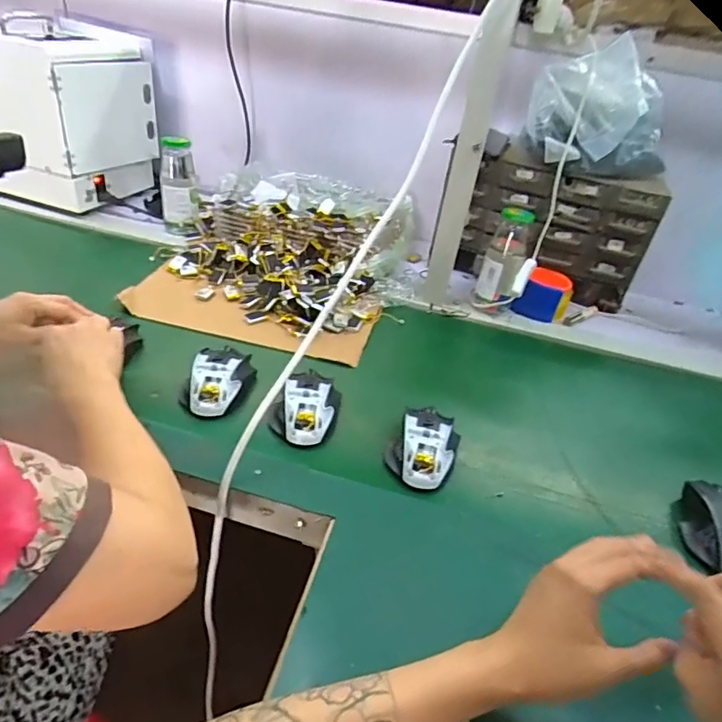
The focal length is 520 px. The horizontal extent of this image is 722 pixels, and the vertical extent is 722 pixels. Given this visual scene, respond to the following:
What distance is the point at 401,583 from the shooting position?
51.1 cm

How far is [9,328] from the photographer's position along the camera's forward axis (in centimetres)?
58.8

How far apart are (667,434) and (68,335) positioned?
0.93 meters

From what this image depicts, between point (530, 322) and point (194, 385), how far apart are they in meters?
0.56

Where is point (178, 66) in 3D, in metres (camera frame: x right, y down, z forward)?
(-0.358, -0.579, 1.022)

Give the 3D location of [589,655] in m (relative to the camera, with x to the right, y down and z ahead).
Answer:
(0.141, 0.182, 0.320)

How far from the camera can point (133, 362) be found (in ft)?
2.17

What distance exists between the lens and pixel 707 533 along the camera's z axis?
51.1 centimetres

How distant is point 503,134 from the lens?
1022 mm

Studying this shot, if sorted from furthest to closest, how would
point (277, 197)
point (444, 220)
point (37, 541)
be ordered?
point (277, 197), point (444, 220), point (37, 541)

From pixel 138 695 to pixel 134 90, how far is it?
1.00 metres

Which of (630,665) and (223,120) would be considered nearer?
(630,665)

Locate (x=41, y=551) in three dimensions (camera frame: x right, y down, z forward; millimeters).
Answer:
(-185, 110, 301)

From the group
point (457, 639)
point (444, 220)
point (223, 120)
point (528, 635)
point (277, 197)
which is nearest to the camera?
point (528, 635)

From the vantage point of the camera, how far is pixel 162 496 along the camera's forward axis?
40.5cm

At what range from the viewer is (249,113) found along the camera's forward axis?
42.09 inches

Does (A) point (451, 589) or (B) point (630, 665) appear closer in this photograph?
(B) point (630, 665)

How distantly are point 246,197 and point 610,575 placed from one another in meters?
0.85

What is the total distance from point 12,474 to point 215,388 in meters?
0.30

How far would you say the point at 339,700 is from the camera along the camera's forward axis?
0.32 meters

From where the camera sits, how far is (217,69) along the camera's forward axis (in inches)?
39.93

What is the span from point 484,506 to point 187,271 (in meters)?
0.59

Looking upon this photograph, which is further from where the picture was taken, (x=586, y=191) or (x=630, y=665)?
(x=586, y=191)
